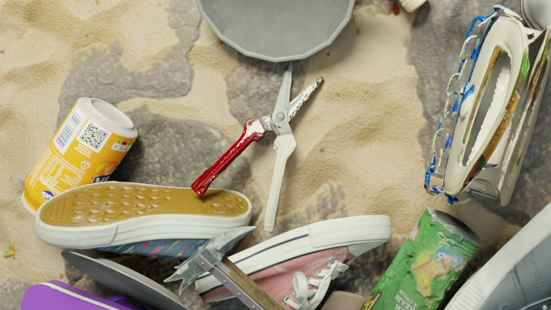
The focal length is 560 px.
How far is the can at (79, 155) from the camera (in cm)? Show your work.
Edge pixels: (109, 103), (33, 215)
Real span across the view ≈ 15.8 cm
Span in pixels = √((109 - 33)² + (215 - 103)²) = 135 px
Depth = focal length · real span / span in pixels = 560 · 15.8 / 135 = 65.5 cm
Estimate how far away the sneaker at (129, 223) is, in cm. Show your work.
Edge pixels: (39, 208), (249, 223)
Real span across the view ≈ 23.9 cm
Span in pixels = √((249 - 39)² + (223 - 208)²) = 211 px
Depth = focal length · real span / span in pixels = 560 · 23.9 / 211 = 63.4 cm
